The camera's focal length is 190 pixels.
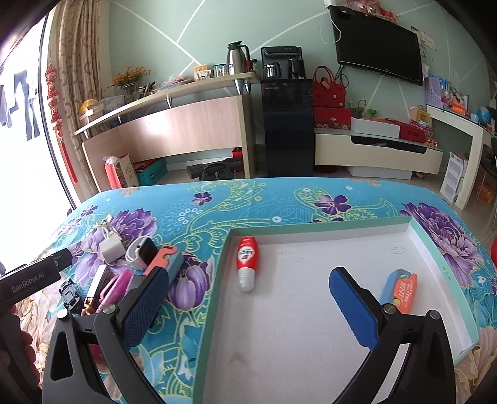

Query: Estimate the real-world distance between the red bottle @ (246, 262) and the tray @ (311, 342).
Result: 11.3 cm
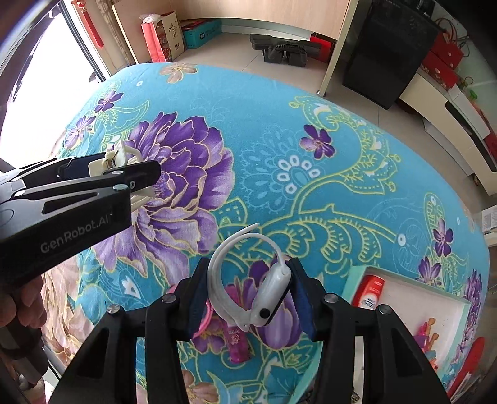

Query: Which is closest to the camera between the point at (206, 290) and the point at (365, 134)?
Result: the point at (206, 290)
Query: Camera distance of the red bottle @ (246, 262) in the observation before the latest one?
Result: 21.3 cm
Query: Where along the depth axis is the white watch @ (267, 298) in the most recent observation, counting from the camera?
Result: 10.1 cm
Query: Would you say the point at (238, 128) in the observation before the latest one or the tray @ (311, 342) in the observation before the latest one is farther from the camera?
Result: the point at (238, 128) in the observation before the latest one
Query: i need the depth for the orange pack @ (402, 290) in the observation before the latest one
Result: 13.9 cm
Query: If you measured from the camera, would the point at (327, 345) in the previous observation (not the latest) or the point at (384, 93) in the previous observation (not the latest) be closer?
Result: the point at (327, 345) in the previous observation (not the latest)
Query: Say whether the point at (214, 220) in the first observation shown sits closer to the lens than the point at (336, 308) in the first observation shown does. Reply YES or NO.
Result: NO
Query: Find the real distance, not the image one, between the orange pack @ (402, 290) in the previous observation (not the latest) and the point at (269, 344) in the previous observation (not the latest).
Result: 14.9 cm
